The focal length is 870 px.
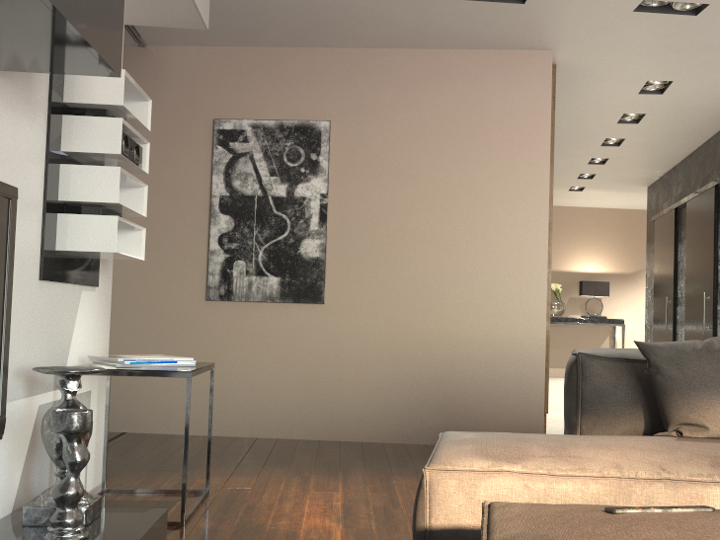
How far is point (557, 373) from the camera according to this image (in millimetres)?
12421

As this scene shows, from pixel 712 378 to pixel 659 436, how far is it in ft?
0.86

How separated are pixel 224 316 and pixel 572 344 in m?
7.93

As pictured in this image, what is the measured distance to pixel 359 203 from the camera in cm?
554

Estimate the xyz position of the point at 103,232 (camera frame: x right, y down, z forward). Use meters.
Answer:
(-0.93, -0.14, 3.25)

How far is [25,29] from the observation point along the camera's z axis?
2.20m

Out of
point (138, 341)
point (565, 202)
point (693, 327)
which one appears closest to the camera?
point (138, 341)

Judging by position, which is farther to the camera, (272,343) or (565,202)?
(565,202)

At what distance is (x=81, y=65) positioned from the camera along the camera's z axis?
8.20 ft

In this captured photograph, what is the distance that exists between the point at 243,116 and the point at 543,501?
395 cm

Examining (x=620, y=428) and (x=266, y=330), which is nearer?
(x=620, y=428)

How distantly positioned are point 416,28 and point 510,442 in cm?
322

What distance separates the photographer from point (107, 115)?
3.36 metres

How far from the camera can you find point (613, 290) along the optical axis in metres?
12.5

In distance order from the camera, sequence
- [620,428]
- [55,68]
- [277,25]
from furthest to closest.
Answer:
[277,25], [620,428], [55,68]

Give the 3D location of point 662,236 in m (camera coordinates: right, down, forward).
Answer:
(3.35, -0.37, 9.39)

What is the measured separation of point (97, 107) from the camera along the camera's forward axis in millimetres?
3323

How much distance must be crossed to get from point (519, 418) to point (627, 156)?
432 cm

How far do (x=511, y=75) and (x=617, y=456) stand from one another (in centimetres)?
353

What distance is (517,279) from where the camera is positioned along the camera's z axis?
536 cm

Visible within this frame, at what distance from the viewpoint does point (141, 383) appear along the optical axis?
5664mm

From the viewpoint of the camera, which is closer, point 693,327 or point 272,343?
point 272,343

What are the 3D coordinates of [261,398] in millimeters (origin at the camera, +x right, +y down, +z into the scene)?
(-619, 812, 5552)
